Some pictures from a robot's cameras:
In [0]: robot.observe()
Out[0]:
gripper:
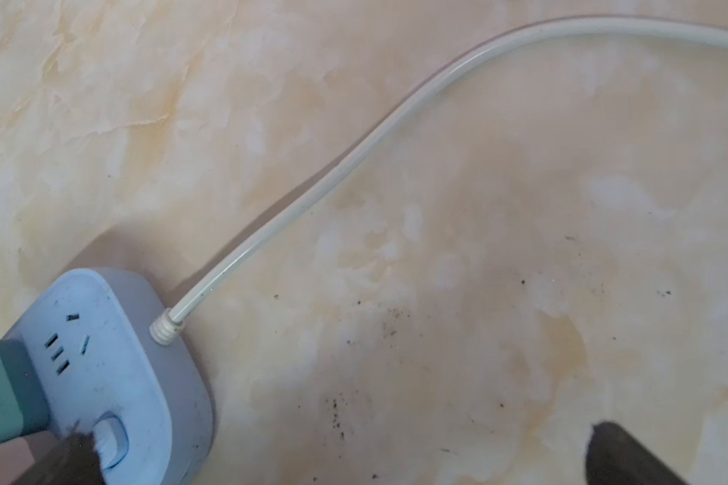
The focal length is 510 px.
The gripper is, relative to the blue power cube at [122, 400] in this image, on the right.
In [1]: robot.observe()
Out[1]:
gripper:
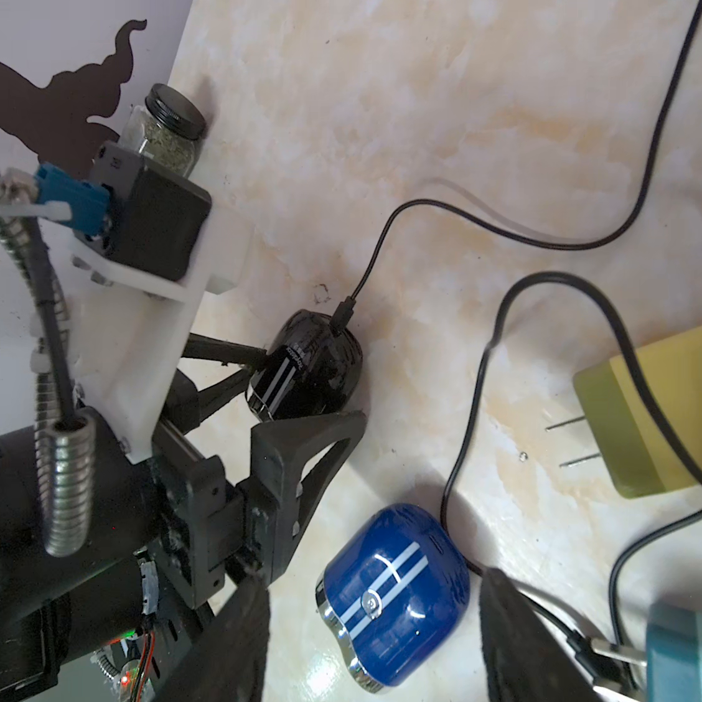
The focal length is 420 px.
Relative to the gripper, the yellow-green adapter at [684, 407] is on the right.
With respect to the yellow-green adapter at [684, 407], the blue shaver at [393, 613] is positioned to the left in the frame.
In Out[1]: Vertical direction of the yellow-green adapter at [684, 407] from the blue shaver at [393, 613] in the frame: up
